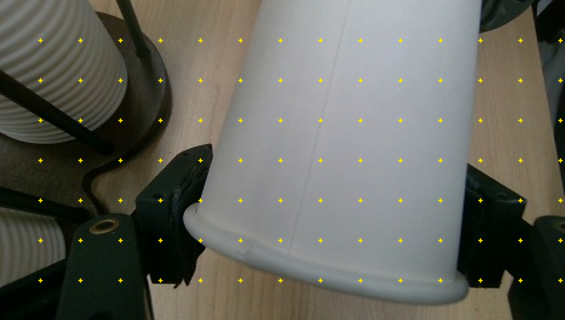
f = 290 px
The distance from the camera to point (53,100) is 12.8 centimetres.
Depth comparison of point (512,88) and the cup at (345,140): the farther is point (512,88).
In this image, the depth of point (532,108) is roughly 22.7 centimetres.
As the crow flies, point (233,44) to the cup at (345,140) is 17.9 centimetres.
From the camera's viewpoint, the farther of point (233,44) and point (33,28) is point (233,44).
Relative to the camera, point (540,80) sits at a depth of 23.7 centimetres.
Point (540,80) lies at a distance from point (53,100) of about 33.5 centimetres.
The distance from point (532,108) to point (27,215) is 33.2 centimetres.
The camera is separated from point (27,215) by 12.6 centimetres.
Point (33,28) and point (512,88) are 30.2 centimetres apart.
